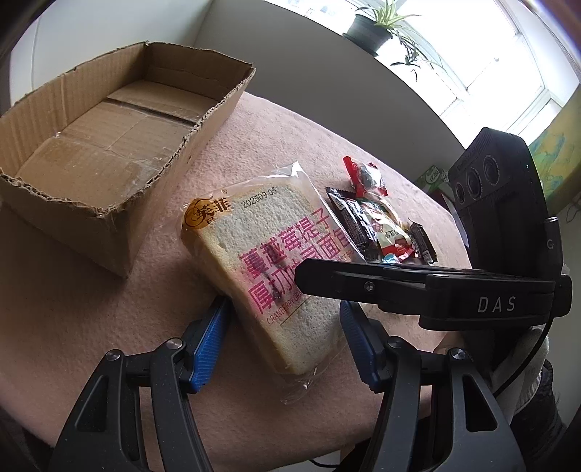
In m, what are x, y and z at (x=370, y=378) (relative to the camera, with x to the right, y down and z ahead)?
(0.029, 0.048, 0.062)

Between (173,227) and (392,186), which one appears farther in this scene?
(392,186)

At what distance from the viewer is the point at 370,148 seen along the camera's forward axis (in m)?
0.833

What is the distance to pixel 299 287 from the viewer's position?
0.348 feet

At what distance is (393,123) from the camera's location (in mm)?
725

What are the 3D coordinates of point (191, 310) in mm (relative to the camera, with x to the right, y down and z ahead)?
(-54, 40, 115)

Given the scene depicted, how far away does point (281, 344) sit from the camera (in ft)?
0.324

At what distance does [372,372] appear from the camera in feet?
0.206

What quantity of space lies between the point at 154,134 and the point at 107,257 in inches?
5.52

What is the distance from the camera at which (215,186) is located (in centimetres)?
17.0

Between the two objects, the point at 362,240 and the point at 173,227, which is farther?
the point at 362,240

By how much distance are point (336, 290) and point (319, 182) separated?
177mm

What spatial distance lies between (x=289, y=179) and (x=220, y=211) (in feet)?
0.175

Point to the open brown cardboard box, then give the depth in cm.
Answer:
(109, 138), 13.5 cm

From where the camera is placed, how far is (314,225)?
5.25 inches

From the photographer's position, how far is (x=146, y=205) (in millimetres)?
80

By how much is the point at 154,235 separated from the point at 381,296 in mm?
132

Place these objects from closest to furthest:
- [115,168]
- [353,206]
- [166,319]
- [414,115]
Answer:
[166,319] < [115,168] < [353,206] < [414,115]
